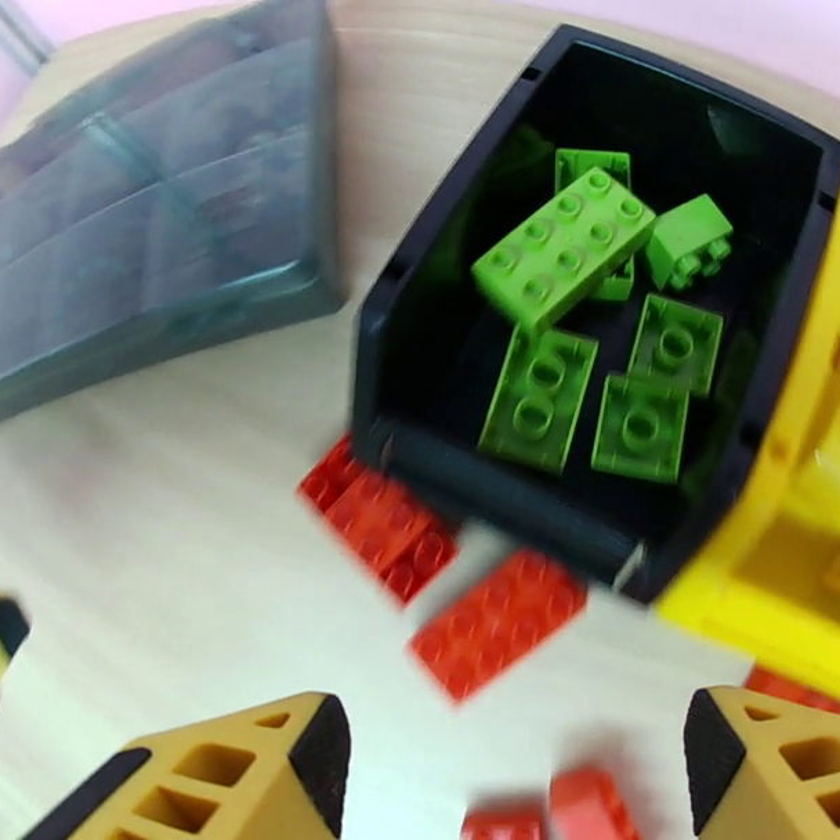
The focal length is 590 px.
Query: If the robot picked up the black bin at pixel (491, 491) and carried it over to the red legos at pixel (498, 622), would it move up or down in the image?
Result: Down.
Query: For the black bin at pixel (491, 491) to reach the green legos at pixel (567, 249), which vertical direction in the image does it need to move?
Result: Up.
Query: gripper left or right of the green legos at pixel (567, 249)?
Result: Left.
